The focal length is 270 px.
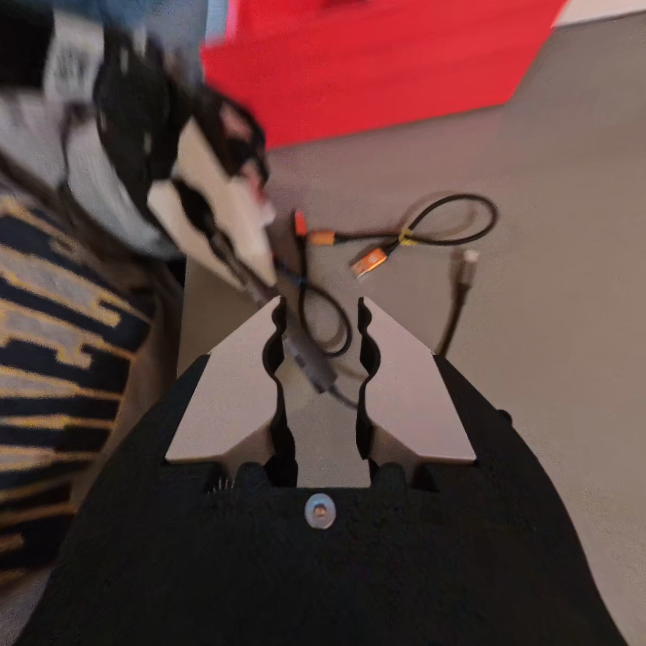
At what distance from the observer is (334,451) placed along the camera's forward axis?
0.682ft

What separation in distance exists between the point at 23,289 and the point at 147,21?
8.653 feet

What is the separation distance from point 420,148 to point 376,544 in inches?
12.81

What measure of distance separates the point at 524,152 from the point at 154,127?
30.6 cm

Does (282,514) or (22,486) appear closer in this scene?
(282,514)

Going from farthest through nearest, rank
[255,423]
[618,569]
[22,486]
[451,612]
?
[22,486] → [618,569] → [255,423] → [451,612]

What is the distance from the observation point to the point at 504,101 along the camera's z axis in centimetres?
26.6

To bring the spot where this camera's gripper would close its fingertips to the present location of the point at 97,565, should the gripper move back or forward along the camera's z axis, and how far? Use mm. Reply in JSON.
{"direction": "back", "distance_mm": 107}

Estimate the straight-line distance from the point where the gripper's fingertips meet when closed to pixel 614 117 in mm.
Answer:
333

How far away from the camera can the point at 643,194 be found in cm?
22.4

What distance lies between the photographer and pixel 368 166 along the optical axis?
279 millimetres

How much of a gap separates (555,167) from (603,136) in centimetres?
5.3

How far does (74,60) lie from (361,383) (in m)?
0.262

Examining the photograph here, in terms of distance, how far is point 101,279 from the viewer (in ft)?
0.808

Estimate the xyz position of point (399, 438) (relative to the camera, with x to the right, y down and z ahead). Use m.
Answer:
(0.019, 0.029, 0.067)

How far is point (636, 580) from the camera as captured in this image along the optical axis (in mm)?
159

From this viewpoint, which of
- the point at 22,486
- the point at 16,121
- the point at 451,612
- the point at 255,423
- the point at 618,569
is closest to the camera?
the point at 451,612

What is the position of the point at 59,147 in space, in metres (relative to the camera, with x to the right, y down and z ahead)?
(-0.252, -0.167, 0.258)

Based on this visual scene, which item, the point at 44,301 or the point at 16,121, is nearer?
the point at 44,301

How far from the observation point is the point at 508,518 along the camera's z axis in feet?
0.172

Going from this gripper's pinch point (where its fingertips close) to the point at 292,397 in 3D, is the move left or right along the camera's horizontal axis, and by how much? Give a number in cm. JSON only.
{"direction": "left", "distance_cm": 2.5}

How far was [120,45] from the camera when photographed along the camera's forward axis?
155 millimetres

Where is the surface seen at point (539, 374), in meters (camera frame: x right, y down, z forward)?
(0.159, 0.038, 0.199)

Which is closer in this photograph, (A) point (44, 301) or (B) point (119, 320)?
(A) point (44, 301)

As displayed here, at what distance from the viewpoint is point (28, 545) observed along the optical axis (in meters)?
0.185

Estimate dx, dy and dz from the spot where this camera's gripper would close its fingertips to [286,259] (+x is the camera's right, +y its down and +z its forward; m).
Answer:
(-0.035, -0.048, 0.110)

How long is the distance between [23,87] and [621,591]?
42.8cm
